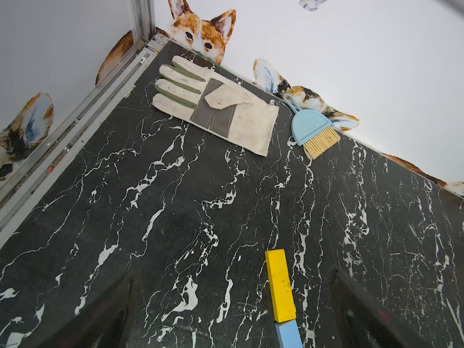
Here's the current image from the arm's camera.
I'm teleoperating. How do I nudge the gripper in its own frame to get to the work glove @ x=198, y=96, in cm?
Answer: Move 7.5 centimetres left, 3.5 centimetres up and 35.1 centimetres forward.
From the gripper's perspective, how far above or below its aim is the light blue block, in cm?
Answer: About 22.5 centimetres down.
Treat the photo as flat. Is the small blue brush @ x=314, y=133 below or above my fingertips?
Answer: In the photo, the small blue brush @ x=314, y=133 is above the fingertips.
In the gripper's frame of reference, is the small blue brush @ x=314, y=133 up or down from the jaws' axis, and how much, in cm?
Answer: The gripper should go 4.3 centimetres down.
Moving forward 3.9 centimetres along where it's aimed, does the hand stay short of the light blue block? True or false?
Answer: true
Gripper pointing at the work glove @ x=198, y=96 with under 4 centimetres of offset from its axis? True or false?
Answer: false
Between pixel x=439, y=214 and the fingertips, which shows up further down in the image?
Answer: The fingertips are further down in the image.
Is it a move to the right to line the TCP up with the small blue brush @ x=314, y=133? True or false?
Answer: true
